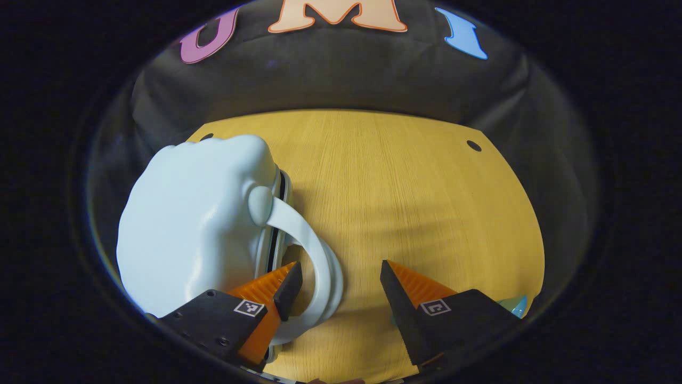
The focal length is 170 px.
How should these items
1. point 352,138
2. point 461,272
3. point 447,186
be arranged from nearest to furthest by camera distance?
point 461,272 < point 447,186 < point 352,138

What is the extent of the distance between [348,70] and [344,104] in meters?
0.133

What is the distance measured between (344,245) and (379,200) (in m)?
0.100

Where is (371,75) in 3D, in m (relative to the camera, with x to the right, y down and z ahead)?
(0.085, -0.366, 0.352)

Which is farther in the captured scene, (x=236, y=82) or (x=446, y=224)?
(x=236, y=82)

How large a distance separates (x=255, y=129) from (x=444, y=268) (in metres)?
0.549

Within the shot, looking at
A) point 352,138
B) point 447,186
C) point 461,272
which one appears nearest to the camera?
point 461,272

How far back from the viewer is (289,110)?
0.462m

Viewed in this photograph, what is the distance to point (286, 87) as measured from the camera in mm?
373

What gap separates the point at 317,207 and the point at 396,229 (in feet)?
0.410

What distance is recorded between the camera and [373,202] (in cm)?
26.7

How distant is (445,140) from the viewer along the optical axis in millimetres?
393

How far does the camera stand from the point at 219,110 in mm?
405

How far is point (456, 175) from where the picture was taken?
0.312 meters

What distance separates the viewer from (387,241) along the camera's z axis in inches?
8.94

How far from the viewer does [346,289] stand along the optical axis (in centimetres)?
18.5

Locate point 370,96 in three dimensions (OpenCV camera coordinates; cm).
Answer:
(8.7, -32.6, 42.3)

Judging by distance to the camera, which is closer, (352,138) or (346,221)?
(346,221)

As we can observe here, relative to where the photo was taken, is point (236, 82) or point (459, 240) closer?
point (459, 240)

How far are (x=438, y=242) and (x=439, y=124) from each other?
44.9 centimetres

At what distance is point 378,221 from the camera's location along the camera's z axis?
247mm

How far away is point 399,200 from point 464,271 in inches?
7.03

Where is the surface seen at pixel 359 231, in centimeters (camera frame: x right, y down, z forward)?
(2.8, 6.1, 23.6)
